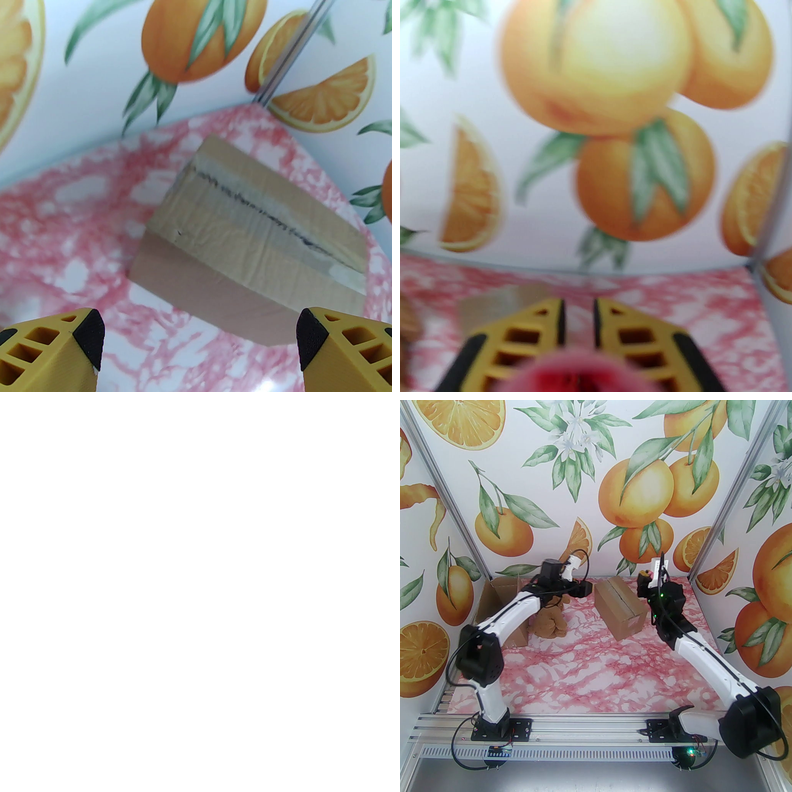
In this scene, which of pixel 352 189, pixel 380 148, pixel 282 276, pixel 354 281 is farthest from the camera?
pixel 352 189

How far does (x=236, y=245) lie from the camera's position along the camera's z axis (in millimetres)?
196

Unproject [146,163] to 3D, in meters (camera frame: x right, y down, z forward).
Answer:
(-0.083, -0.054, 0.429)

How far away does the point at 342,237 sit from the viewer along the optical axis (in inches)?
9.66

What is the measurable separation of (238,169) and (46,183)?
286mm

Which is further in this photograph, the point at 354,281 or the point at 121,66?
the point at 121,66

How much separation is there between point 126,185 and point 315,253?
0.287 metres

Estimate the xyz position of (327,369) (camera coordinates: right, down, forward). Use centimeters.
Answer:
(4.3, 5.7, 6.0)

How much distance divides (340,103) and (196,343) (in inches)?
24.32

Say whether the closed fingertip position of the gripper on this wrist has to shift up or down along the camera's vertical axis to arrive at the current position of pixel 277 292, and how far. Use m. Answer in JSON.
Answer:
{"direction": "down", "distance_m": 0.031}

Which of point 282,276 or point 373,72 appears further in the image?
point 373,72

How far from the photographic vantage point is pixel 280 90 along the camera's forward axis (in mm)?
662

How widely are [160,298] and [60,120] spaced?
29.4cm

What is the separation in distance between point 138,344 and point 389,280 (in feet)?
2.040

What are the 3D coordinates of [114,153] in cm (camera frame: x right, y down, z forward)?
(-13.7, -7.1, 41.6)

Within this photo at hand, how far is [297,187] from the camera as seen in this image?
0.261 metres

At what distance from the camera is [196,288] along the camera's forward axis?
0.230m

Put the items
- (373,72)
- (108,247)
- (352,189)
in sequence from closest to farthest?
1. (108,247)
2. (373,72)
3. (352,189)

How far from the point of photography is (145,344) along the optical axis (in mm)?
275

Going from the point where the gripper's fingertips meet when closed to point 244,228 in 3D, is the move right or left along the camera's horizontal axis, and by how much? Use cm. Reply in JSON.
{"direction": "right", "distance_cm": 4.3}

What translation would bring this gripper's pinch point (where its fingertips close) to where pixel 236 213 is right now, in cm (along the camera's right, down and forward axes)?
(3.7, -3.2, 11.8)

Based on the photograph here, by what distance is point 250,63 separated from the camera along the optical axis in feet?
1.750

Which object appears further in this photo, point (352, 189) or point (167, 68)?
point (352, 189)

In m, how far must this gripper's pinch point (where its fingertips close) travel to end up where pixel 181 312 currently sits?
0.247

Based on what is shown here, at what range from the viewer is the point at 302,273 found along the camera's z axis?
0.204 m

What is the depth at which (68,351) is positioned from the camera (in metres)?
0.061

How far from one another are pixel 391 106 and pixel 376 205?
0.892 ft
